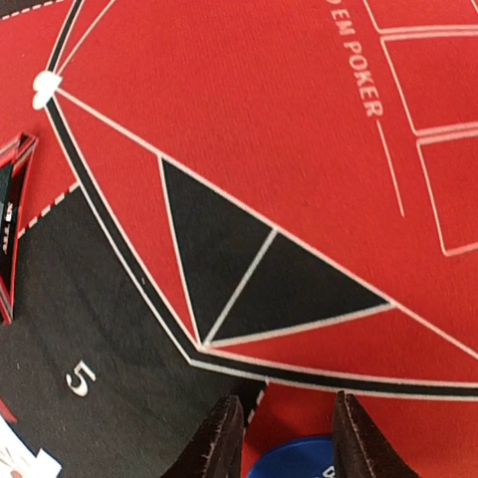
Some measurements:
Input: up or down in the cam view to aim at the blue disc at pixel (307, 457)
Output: Down
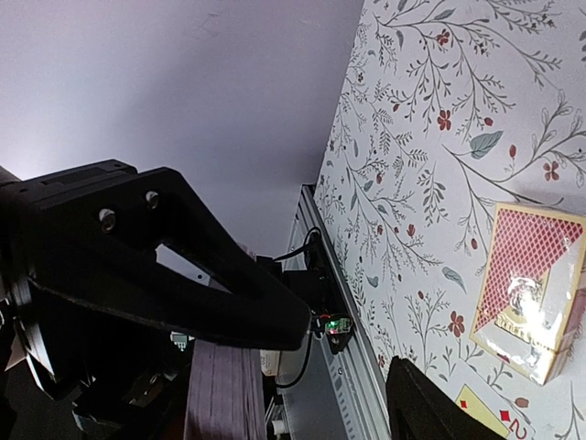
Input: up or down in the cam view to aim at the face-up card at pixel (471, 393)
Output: Down
